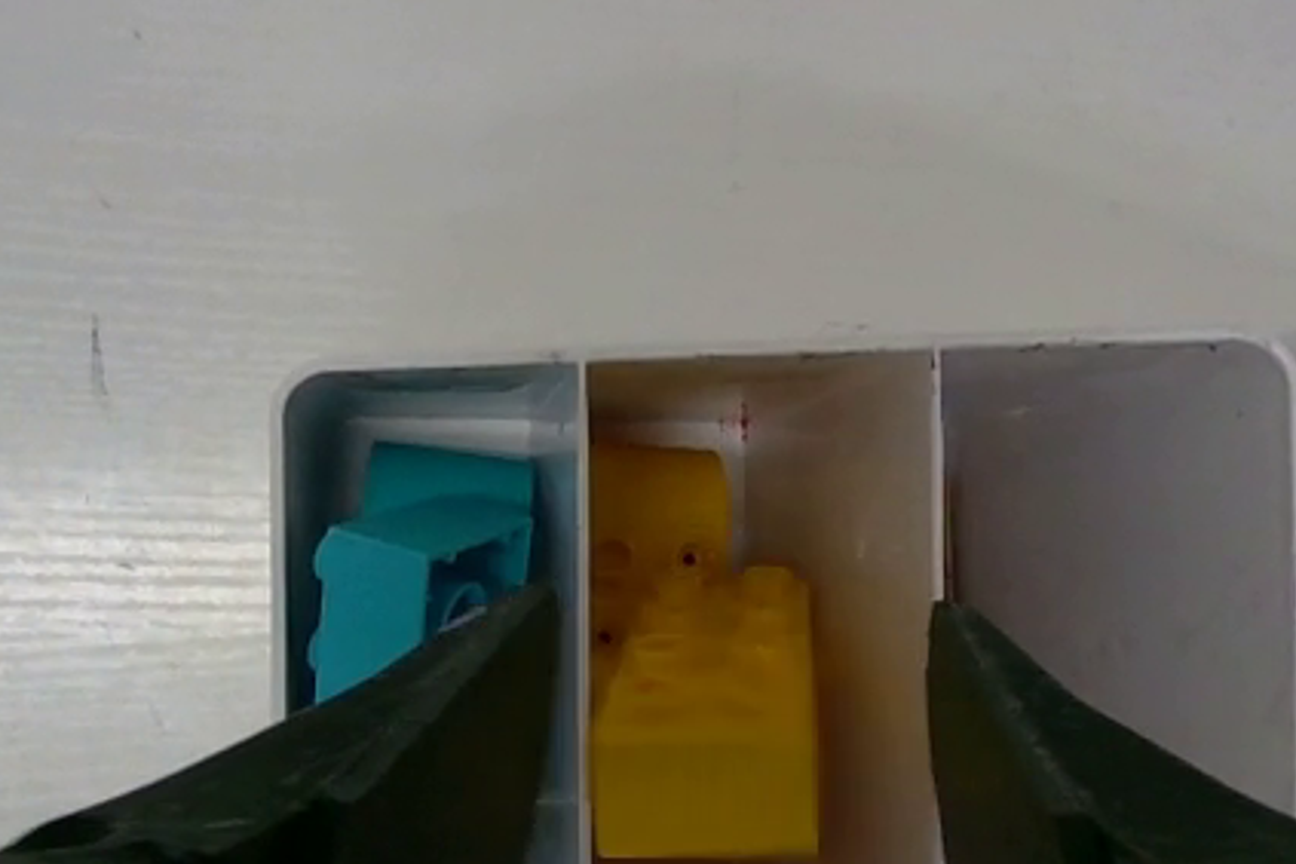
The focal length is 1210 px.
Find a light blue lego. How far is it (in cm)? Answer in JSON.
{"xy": [436, 543], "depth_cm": 19.0}
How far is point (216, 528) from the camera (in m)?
0.255
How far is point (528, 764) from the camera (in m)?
0.141
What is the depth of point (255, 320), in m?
0.259
